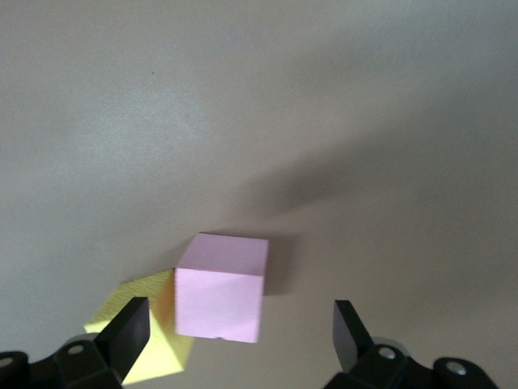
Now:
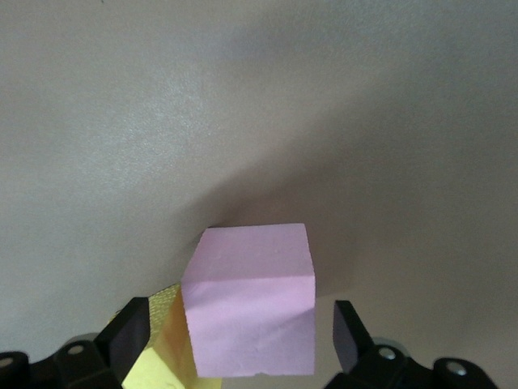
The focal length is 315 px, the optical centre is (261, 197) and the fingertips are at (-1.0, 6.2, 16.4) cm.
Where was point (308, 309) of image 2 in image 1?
[257, 298]
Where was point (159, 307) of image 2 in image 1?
[155, 284]
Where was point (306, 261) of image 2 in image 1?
[261, 266]
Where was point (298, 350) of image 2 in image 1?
[247, 325]
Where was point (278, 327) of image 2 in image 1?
[235, 307]
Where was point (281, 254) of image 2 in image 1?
[246, 259]
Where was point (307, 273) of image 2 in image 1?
[260, 274]
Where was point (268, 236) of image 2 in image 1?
[240, 245]
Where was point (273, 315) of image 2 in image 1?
[233, 299]
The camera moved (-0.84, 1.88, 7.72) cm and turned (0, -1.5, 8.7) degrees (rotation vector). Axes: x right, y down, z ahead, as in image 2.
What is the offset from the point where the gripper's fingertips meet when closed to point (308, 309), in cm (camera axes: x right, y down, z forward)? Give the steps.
Same point in image 1: (257, 298)
Lens distortion: small
Without the rotation = (257, 298) rotated by (0, 1.5, -8.7) degrees = (281, 297)
Disparity in x = 281 − 308 = -27 px
Pixels from centre = 281 − 261 = 20 px
Depth = (focal length × move right − pixels from centre × move ahead) ÷ disparity = (315 × (-0.84) − 20 × 7.72) ÷ (-27) = (-264.6 − 154.4) ÷ (-27) = -419 ÷ (-27) = 15.5 cm
Right of the camera = (x − centre x) × depth ÷ focal length = (308 − 261) × 15.5 ÷ 315 = 2.3 cm
Down from the camera = (y − centre y) × depth ÷ focal length = (309 − 197) × 15.5 ÷ 315 = 5.5 cm
From the fingertips = (right, down, depth) − fingertips = (2.3, 5.5, 15.5) − (-1.0, 6.2, 16.4) = (3.3, -0.7, -0.9) cm
Is that point where the fingertips would close? maybe
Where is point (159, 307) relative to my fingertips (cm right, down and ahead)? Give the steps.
Same point in image 1: (155, 284)
Lens distortion: small
Without the rotation = (155, 284) rotated by (0, 1.5, -8.7) degrees = (178, 298)
Disparity in x = 178 − 159 = 19 px
Pixels from centre = 178 − 261 = -83 px
Depth = (focal length × move right − pixels from centre × move ahead) ÷ disparity = (315 × (-0.84) − (-83) × 7.72) ÷ 19 = (-264.6 − (-640.76)) ÷ 19 = 376.16 ÷ 19 = 19.8 cm
Right of the camera = (x − centre x) × depth ÷ focal length = (159 − 261) × 19.8 ÷ 315 = -6.4 cm
Down from the camera = (y − centre y) × depth ÷ focal length = (307 − 197) × 19.8 ÷ 315 = 6.9 cm
From the fingertips = (right, down, depth) − fingertips = (-6.4, 6.9, 19.8) − (-1.0, 6.2, 16.4) = (-5.4, 0.7, 3.4) cm
Is that point where the fingertips would close? no
